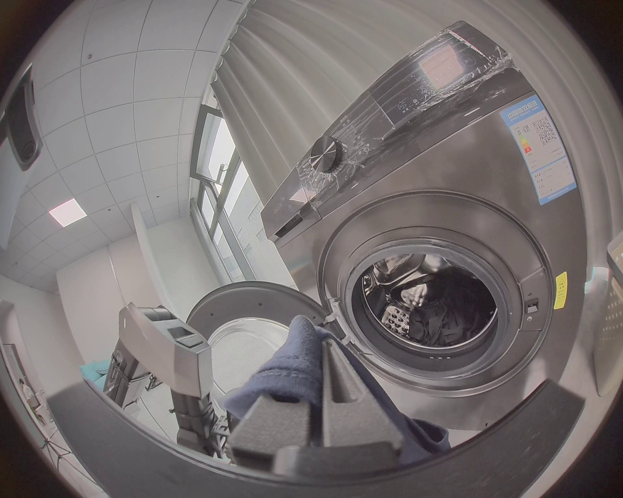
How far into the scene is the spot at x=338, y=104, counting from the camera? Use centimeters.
Roughly 66.8 centimeters from the viewpoint.
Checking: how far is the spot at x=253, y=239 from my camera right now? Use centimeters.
Looks like 228.3 centimeters.
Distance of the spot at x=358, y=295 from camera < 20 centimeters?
No.
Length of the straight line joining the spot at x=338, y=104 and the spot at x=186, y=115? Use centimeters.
It comes to 225.0 centimeters.
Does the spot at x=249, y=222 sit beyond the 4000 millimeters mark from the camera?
No.
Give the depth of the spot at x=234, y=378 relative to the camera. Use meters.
About 0.333 meters.
